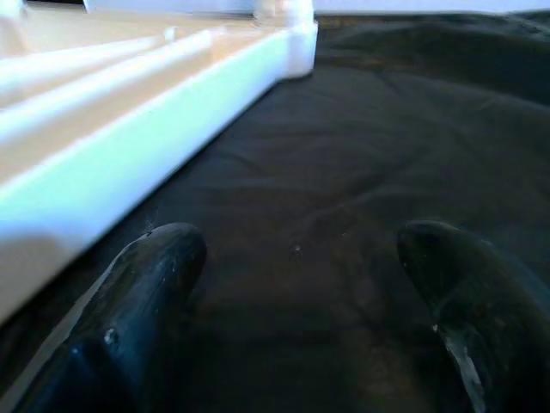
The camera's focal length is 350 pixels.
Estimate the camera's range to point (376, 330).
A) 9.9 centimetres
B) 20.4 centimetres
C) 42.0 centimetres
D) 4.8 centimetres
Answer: A) 9.9 centimetres
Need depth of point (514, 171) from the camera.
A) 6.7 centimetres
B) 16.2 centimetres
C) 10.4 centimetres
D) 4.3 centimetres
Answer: B) 16.2 centimetres
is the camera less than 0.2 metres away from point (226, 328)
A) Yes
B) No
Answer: A) Yes
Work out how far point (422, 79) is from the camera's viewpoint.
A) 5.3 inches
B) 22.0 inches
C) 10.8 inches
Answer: C) 10.8 inches
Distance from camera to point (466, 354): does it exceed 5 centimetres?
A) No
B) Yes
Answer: B) Yes
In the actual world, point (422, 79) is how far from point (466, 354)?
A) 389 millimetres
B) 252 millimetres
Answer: B) 252 millimetres
